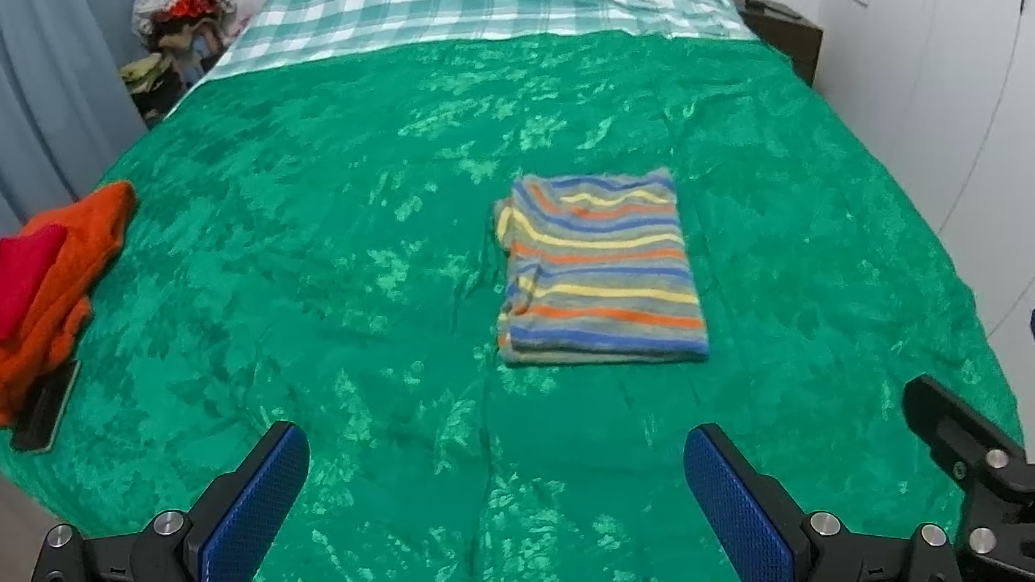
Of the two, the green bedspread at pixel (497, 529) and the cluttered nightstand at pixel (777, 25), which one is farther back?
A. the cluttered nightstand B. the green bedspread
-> A.
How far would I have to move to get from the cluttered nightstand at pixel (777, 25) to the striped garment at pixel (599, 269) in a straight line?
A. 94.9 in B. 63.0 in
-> B.
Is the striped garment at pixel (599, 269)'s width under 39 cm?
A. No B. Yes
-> B.
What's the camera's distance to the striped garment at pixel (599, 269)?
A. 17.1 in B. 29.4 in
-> A.
